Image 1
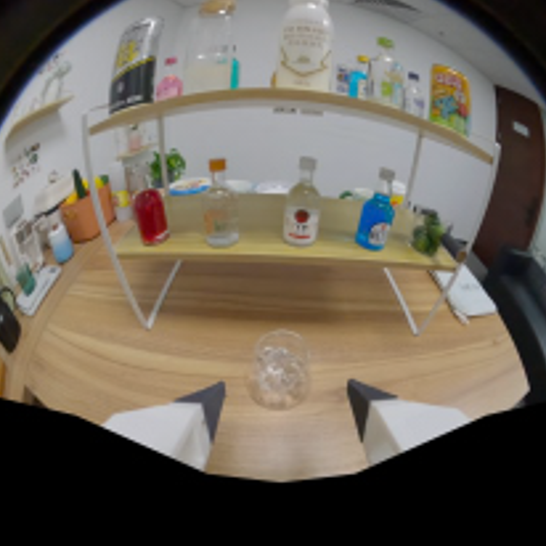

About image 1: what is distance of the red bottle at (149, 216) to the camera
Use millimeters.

239

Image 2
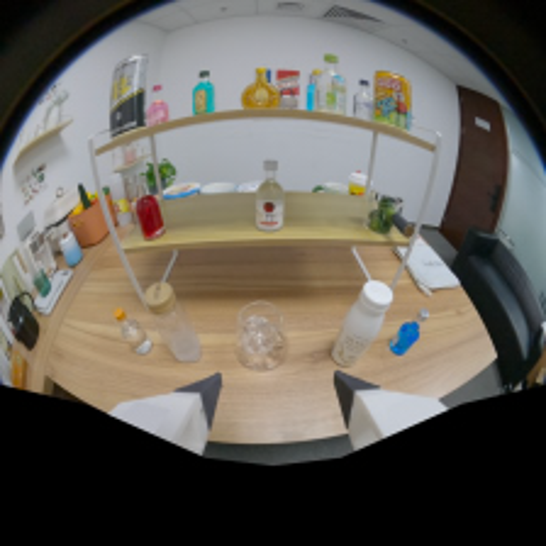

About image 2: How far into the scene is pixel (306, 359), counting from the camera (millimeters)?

319

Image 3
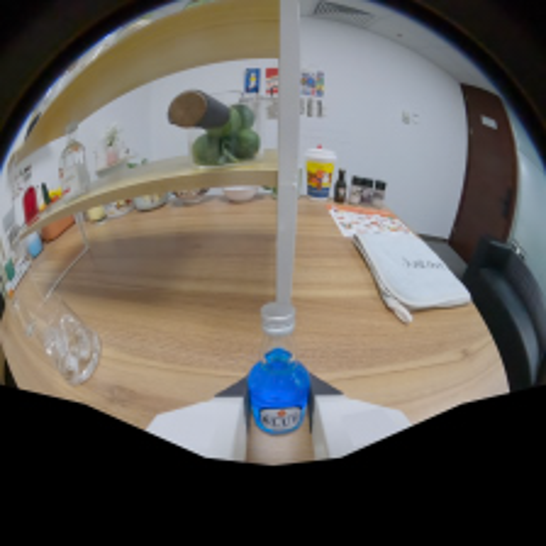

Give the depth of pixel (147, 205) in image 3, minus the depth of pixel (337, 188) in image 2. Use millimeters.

-163

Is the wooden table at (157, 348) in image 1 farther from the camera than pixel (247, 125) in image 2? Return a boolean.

False

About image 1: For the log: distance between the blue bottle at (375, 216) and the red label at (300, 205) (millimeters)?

87

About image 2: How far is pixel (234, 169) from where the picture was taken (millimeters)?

1882

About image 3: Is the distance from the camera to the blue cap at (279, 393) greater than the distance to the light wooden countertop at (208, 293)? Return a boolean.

False

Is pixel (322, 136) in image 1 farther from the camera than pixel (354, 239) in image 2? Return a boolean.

True

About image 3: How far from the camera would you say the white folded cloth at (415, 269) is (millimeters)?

280

